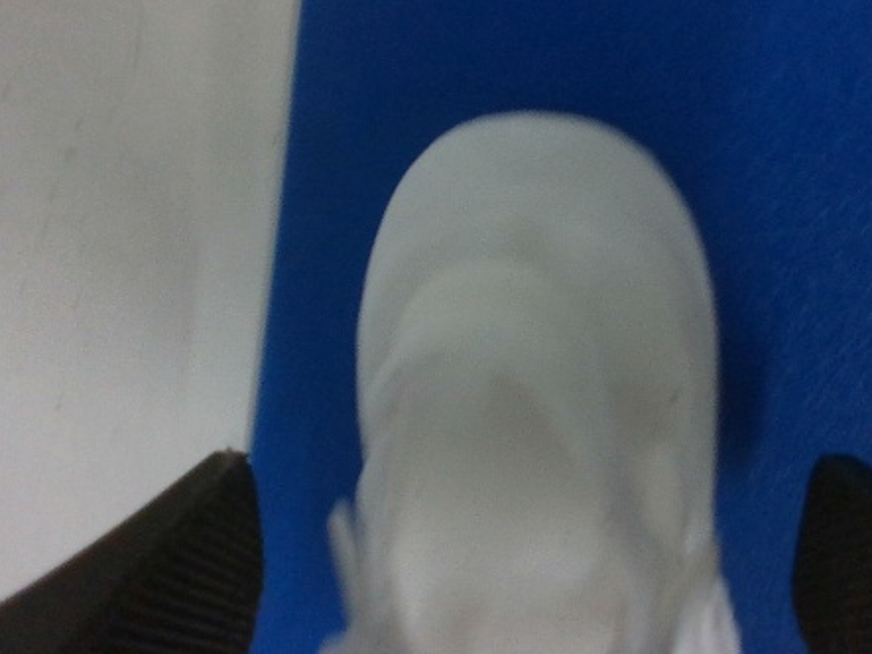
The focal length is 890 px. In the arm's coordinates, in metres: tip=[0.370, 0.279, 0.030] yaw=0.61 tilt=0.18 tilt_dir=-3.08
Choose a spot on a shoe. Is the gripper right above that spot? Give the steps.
Shoe: pixel (532, 339)
Spot straight below the gripper: (516, 544)
Offset right in the image ~ 0.000 m
Offset up in the image ~ 0.027 m
Image right, in the arm's axes = (cos(yaw), sin(yaw)) = (cos(0.61), sin(0.61)) = (0.820, 0.573)
Image up, in the arm's axes = (-sin(yaw), cos(yaw)) = (-0.573, 0.820)
Move = offset right * image right + offset up * image up = 0.000 * (0.820, 0.573) + 0.027 * (-0.573, 0.820) = (-0.015, 0.022) m
Goal = tip + move = (0.370, 0.279) + (-0.015, 0.022) = (0.355, 0.301) m
Length of the move = sqrt((-0.015)**2 + 0.022**2) = 0.027 m
Lined up (within 0.02 m)? 0.027 >= 0.02, so no
